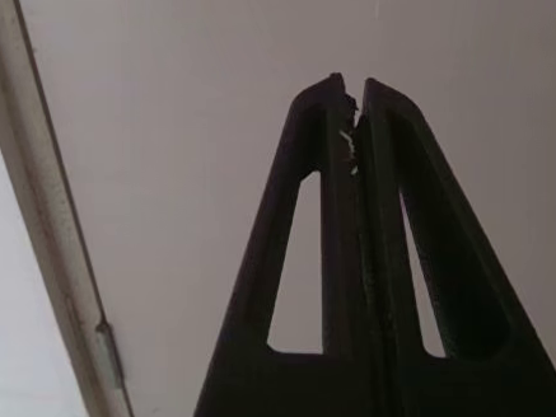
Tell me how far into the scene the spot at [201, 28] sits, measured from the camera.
Estimated at 58.0 cm.
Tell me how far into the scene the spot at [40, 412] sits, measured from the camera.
Estimated at 88.4 cm.
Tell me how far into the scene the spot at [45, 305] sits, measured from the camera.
Estimated at 75.5 cm.
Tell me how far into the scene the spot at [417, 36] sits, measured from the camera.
Estimated at 57.9 cm.
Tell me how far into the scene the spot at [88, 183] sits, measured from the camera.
Estimated at 69.0 cm.
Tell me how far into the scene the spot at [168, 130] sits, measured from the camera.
Estimated at 64.7 cm.
